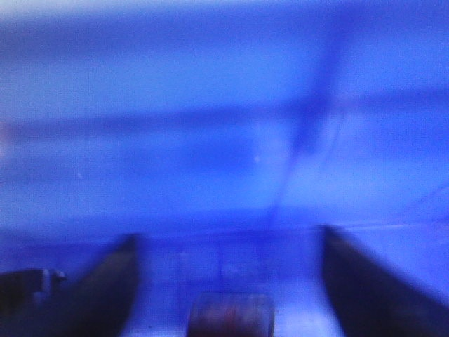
Relative to the camera, the red button @ <231, 314> sits at a depth of 158 mm.
The lateral move that lines the hand up with the red button @ <231, 314> is 2 mm right.
